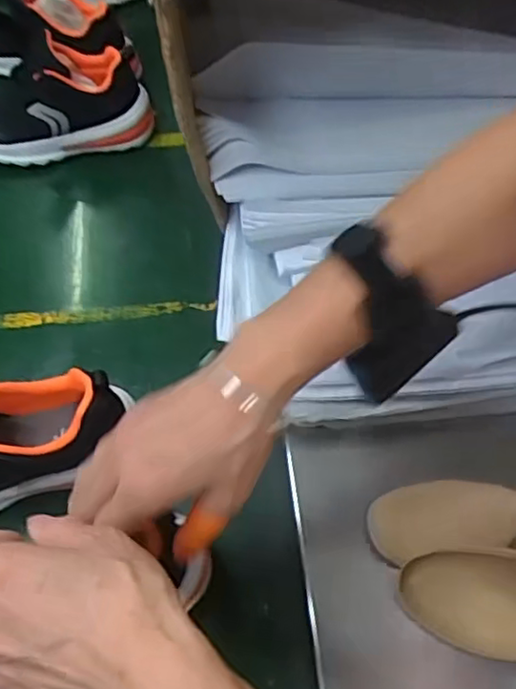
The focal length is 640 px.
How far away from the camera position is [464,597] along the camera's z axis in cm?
42.2

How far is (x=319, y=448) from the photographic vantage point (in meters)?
0.536

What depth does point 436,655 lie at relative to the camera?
427 millimetres

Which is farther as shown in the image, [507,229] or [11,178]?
[11,178]

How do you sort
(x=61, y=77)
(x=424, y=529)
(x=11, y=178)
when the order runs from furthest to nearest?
1. (x=11, y=178)
2. (x=61, y=77)
3. (x=424, y=529)

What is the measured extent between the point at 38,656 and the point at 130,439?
118 mm

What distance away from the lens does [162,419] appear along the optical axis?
1.098ft

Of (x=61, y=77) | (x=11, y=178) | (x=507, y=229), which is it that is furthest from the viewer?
(x=11, y=178)

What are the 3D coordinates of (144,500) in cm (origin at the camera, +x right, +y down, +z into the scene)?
(-5.6, 7.8, 32.3)

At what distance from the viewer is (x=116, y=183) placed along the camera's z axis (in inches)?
29.02

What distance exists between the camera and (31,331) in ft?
1.972

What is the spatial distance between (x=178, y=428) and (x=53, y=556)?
8.3 cm

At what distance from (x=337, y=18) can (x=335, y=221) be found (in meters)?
0.132

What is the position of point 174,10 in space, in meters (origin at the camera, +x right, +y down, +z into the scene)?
(-0.044, -0.181, 0.366)

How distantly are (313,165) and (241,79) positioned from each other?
0.084 metres

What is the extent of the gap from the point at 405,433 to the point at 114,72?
0.438 meters

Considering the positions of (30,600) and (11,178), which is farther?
(11,178)

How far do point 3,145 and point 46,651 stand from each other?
21.96 inches

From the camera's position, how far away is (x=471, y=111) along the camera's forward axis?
19.17 inches

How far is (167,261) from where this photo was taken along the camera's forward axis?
64.6cm

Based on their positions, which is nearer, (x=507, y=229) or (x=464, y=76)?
(x=507, y=229)

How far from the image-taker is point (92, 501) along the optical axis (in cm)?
35.4

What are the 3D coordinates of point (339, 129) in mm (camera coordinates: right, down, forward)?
(61, -158, 480)
